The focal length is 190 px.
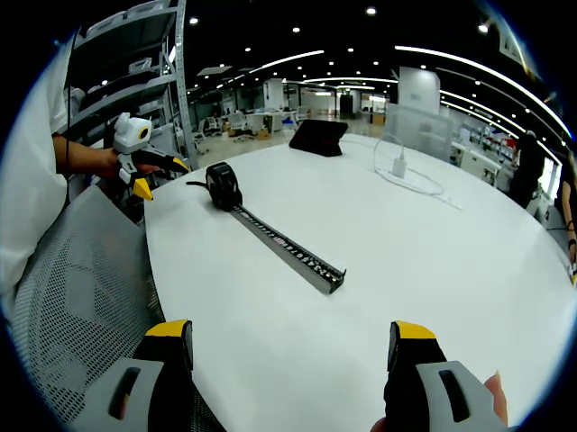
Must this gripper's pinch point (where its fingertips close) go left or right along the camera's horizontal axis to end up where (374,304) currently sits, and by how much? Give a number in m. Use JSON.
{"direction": "right", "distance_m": 0.082}

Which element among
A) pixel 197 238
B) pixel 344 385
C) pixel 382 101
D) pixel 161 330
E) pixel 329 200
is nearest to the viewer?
pixel 161 330

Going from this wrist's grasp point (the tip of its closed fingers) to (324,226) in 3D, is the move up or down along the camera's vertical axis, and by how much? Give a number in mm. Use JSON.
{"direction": "up", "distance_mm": 64}

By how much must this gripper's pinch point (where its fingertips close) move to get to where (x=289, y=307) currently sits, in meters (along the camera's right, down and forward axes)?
(-0.006, 0.018, 0.054)

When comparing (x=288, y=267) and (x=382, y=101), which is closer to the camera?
(x=288, y=267)

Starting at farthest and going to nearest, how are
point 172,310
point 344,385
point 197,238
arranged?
1. point 197,238
2. point 172,310
3. point 344,385

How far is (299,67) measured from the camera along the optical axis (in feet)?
14.362

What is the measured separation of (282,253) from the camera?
234 millimetres

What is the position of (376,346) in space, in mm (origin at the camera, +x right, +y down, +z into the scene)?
(78, 108, 138)

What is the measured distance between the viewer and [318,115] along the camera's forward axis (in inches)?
198.86

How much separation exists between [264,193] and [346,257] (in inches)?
8.48

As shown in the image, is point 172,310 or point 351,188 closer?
point 172,310

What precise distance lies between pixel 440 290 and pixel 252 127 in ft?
16.065

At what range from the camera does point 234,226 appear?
29.0cm

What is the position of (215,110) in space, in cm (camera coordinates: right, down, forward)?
(-237.8, -372.4, 484.0)

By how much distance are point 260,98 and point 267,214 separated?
6.387 metres

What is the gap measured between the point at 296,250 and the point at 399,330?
6.36 inches

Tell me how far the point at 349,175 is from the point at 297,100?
6096 mm

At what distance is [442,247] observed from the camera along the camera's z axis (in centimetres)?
22.3

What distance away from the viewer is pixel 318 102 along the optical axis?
509.2 centimetres

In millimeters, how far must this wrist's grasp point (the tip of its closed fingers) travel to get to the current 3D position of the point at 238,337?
73

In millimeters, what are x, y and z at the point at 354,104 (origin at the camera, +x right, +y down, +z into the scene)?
(1981, -3865, 4827)

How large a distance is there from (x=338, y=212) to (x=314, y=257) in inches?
4.47

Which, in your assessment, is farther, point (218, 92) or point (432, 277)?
point (218, 92)

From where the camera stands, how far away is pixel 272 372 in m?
0.127

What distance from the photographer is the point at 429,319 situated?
0.477 feet

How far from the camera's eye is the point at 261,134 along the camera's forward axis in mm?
4048
